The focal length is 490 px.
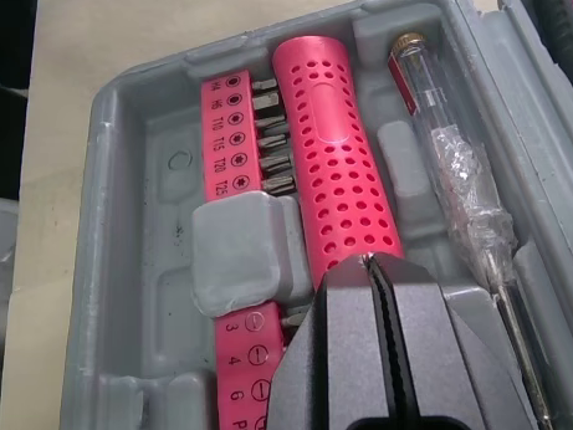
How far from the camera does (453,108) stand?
12.7 centimetres

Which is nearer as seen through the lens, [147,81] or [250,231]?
[250,231]

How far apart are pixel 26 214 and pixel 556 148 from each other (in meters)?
0.163

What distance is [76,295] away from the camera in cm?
12.4

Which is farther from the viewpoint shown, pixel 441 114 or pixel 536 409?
pixel 441 114

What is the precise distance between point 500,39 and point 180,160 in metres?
0.099

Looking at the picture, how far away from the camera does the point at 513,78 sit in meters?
0.120

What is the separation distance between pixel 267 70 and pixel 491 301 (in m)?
0.096

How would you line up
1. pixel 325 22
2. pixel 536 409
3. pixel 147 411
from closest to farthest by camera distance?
pixel 536 409
pixel 147 411
pixel 325 22

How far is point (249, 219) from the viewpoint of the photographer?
0.123m

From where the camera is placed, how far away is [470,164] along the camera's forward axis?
0.385ft

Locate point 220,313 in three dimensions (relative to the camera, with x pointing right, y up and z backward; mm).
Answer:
(-15, -23, -113)

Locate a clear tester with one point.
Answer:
(456, 170)

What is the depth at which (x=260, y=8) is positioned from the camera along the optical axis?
18.9cm

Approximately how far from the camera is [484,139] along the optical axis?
118mm

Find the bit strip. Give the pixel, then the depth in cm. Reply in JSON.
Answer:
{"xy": [231, 139], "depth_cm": 13.9}

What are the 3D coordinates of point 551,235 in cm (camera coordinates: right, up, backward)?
(5.6, -0.4, -9.9)

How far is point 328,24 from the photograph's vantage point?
147 millimetres

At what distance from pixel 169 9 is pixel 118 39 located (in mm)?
24
